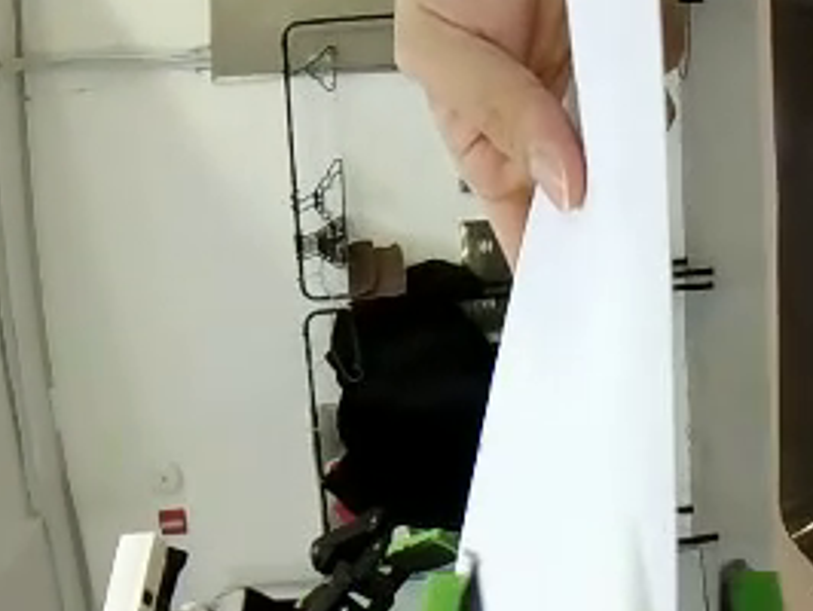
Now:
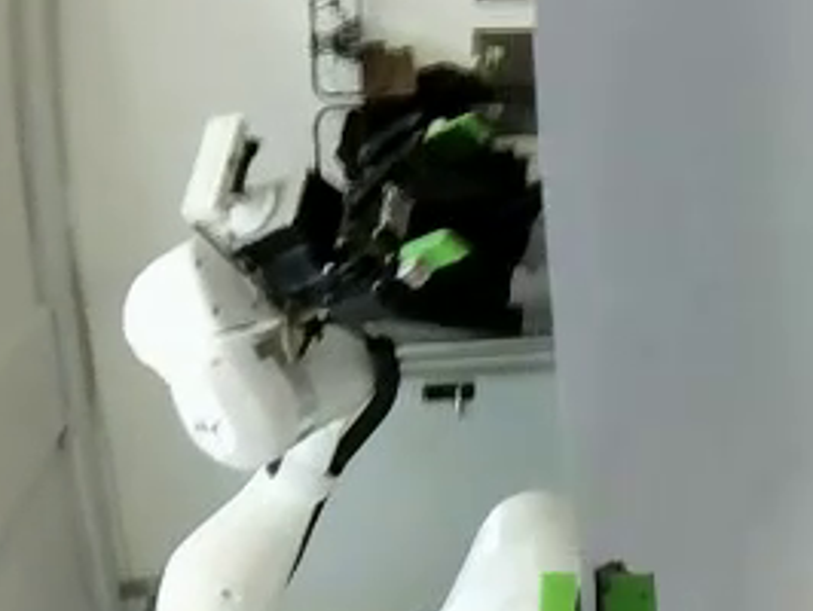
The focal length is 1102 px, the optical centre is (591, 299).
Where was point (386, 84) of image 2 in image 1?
[374, 285]
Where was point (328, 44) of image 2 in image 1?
[313, 246]
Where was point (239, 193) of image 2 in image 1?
out of view
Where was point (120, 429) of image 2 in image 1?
out of view
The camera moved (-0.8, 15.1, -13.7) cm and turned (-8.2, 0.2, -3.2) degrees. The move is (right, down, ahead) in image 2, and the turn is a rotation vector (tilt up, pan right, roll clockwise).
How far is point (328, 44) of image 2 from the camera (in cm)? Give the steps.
Same point in image 1: (313, 246)
Lens distortion: too large to triangulate
Depth: about 398.6 cm
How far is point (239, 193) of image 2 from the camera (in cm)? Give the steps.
Same point in image 1: out of view, so can't triangulate
Depth: about 70.2 cm
